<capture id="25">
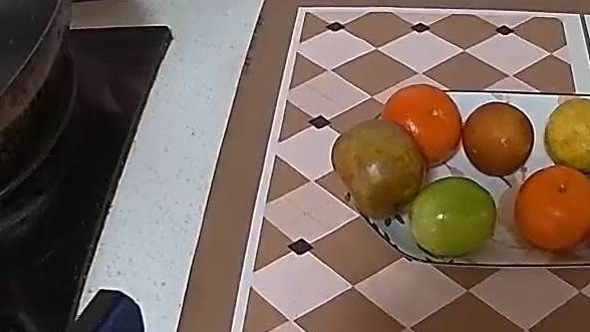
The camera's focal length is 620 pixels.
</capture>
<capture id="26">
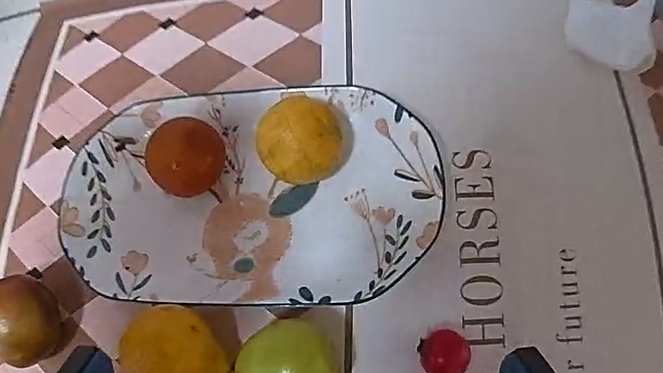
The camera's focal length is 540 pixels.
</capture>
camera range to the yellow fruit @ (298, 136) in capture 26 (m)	0.336
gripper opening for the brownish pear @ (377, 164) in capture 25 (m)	0.055
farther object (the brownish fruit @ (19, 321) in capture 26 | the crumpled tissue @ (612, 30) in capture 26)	crumpled tissue
